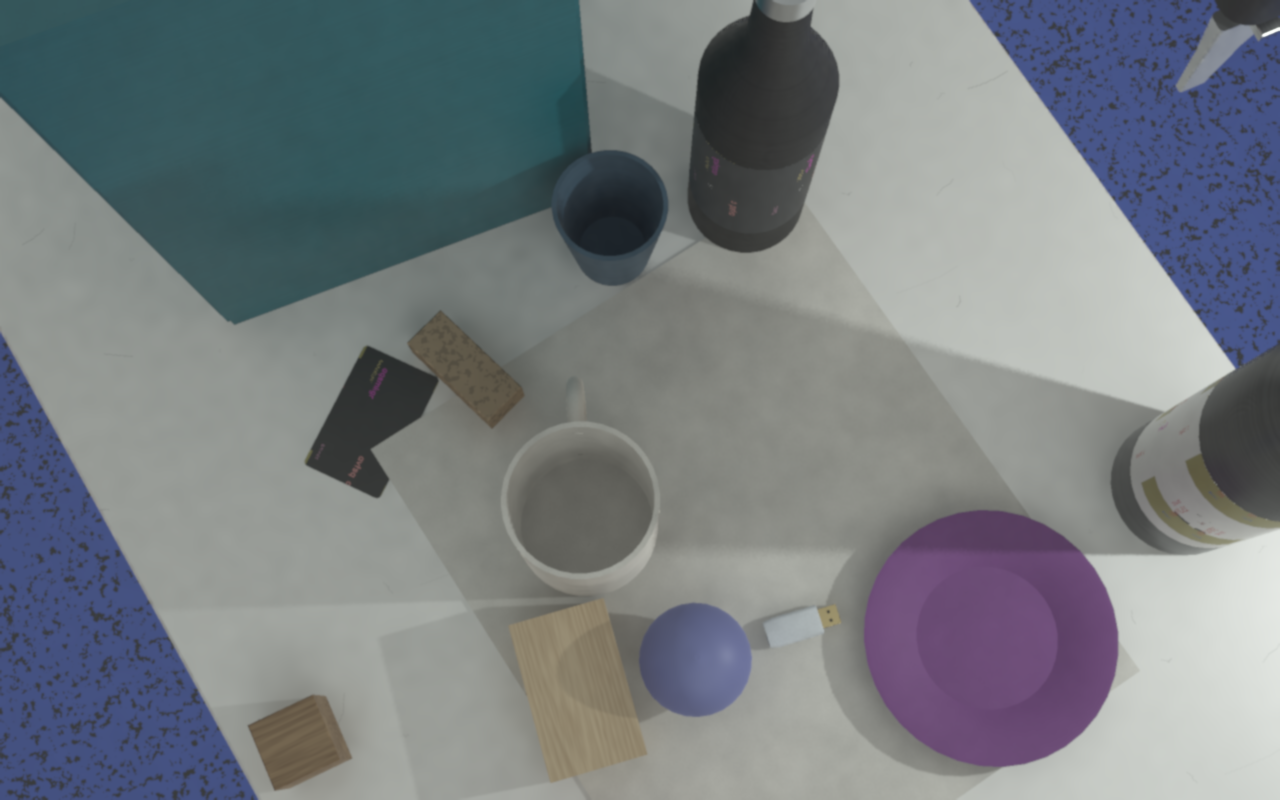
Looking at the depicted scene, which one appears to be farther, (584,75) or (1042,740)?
(1042,740)

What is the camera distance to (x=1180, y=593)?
946 millimetres

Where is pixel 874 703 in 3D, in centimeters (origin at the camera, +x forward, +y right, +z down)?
(93.1, 14.3, 18.5)

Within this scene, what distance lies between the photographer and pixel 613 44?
1.023 meters

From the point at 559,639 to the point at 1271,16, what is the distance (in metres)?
0.506

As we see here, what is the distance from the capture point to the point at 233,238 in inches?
33.54

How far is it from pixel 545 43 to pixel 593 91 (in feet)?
0.815

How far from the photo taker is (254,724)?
889 millimetres

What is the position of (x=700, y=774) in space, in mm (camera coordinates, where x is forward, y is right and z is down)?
(922, 36, 226)

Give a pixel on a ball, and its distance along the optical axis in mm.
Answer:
[695, 659], 870 mm

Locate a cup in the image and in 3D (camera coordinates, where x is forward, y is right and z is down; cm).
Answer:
(610, 214), at (99.0, -1.9, -12.0)

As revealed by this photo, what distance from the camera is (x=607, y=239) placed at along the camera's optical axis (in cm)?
99.0

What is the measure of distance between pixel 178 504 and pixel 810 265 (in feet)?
1.407

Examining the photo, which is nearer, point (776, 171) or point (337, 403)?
point (776, 171)

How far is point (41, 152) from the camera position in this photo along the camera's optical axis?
1.007 m

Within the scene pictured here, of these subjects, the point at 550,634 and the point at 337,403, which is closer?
the point at 550,634

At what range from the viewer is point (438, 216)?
0.938 m

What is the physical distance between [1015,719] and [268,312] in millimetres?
532

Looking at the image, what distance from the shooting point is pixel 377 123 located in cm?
78.3
